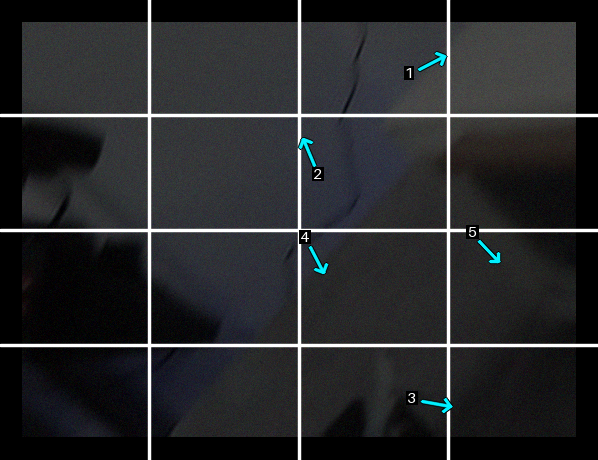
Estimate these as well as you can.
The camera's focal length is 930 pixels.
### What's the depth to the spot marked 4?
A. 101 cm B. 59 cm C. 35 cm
A

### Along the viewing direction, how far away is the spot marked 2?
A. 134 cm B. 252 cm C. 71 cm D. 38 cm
A

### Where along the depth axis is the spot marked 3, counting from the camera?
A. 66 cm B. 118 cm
A

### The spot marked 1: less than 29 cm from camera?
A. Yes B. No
B

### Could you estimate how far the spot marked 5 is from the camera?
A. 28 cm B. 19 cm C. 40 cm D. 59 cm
D

